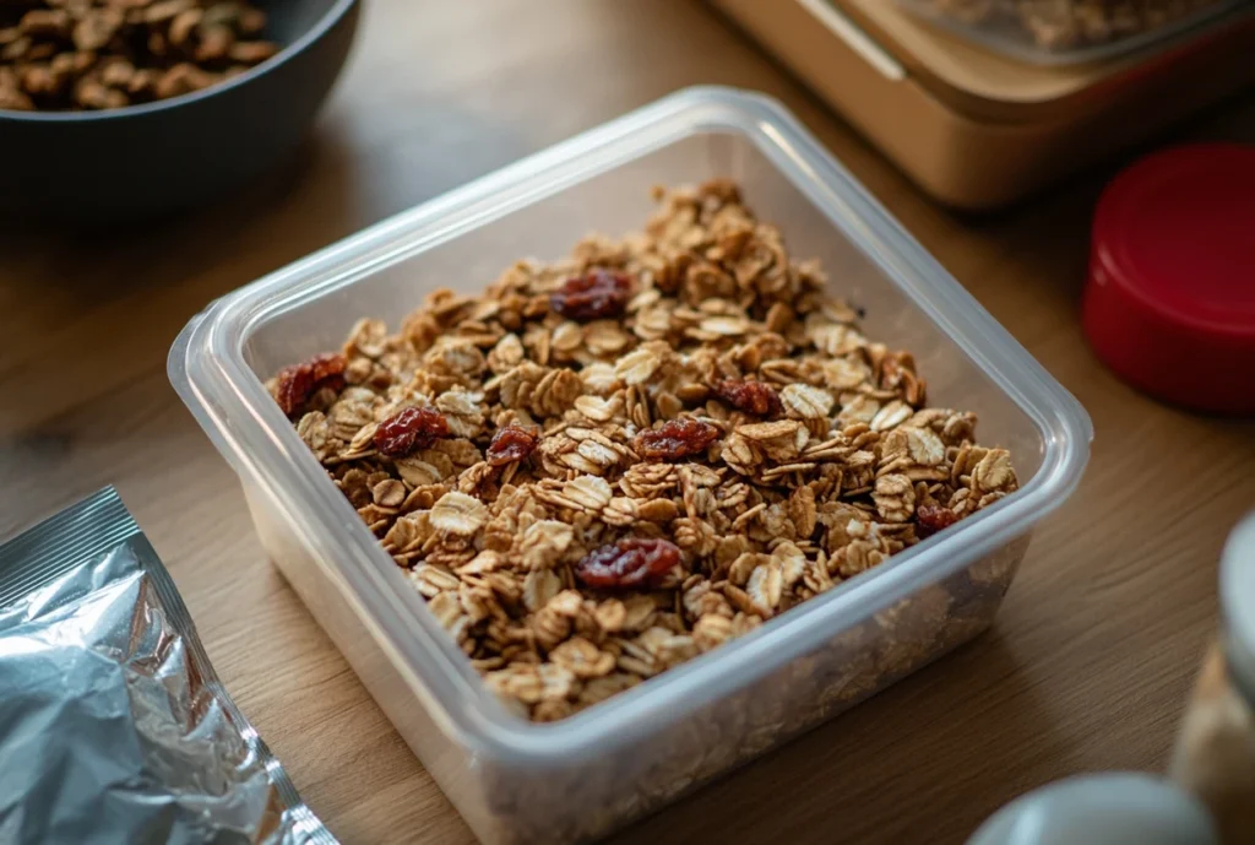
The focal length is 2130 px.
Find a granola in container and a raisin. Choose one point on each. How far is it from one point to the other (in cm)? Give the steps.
Granola in container: at (635, 451), depth ≈ 36.7 cm
Raisin: at (629, 564), depth ≈ 34.7 cm
Offset in the image plane ≈ 1.8 cm
Depth offset = 36.7 − 34.7 = 2.0 cm
Straight-line distance = √(offset in the image plane² + depth offset²) = √(1.8² + 2.0²) = 2.7 cm
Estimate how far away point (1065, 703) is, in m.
0.368
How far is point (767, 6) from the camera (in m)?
0.450
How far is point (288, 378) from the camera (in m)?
0.378
